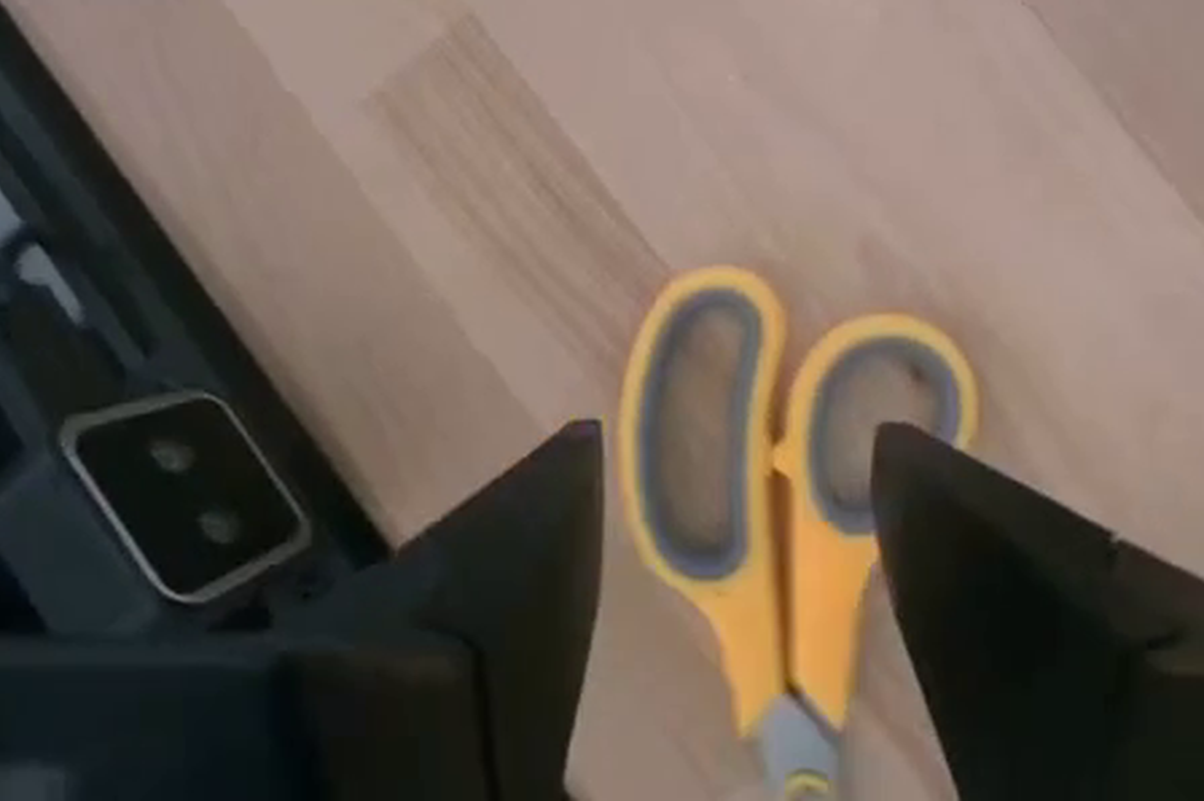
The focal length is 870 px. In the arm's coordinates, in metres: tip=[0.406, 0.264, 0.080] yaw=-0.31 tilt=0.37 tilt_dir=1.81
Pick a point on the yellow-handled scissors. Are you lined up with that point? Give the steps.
Yellow-handled scissors: pixel (788, 439)
Going straight down, the gripper lands at: (778, 385)
Gap right in the picture ≈ 0.002 m
Gap up in the picture ≈ -0.011 m
Picture right, in the arm's axes = (cos(yaw), sin(yaw)) = (cos(-0.31), sin(-0.31)) = (0.952, -0.305)
Picture up, in the arm's axes = (-sin(yaw), cos(yaw)) = (0.305, 0.952)
Move = gap right · picture right + gap up · picture up = 0.002 · (0.952, -0.305) + (-0.011) · (0.305, 0.952) = (-0.001, -0.011) m
New position = tip + move = (0.406, 0.264) + (-0.001, -0.011) = (0.405, 0.253) m
Length of the move = √((-0.001)² + (-0.011)²) = 0.011 m
Lined up (within 0.02 m)? 0.011 < 0.02, so yes
